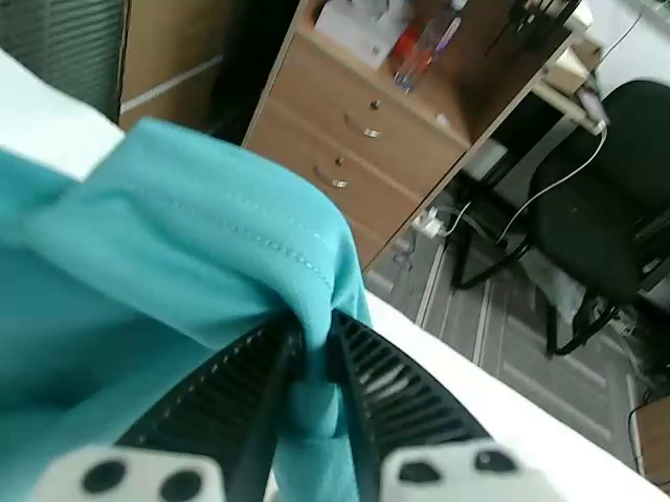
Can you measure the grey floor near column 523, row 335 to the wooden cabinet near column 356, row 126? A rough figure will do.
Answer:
Roughly 1.1 m in a straight line.
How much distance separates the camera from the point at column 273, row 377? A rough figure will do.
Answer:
The camera is 0.1 m from the point at column 273, row 377.
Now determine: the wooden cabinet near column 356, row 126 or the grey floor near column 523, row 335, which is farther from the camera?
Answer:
The grey floor is farther.
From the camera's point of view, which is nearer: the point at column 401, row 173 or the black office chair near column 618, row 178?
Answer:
The point at column 401, row 173 is nearer the lens.
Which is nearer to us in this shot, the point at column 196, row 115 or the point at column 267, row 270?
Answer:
The point at column 267, row 270 is the nearer one.
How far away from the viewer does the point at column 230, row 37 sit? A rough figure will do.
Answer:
Somewhere near 1.8 m.
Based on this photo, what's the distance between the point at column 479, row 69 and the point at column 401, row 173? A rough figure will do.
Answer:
My estimate is 0.4 m.
